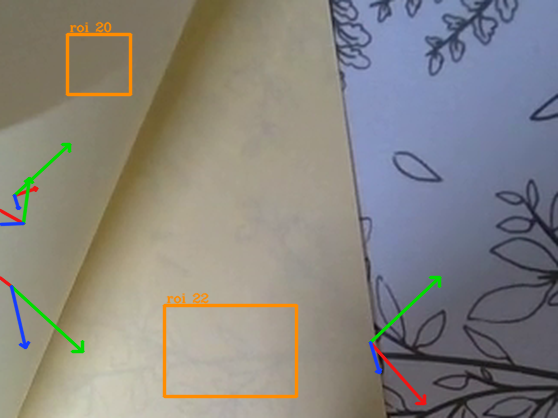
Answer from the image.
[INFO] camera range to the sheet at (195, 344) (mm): 95
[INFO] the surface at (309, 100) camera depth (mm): 78
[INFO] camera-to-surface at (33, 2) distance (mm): 93
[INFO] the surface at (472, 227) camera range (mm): 71
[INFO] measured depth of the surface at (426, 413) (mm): 79
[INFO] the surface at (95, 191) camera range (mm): 90
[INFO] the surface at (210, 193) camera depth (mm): 88
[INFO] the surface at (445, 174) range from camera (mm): 72
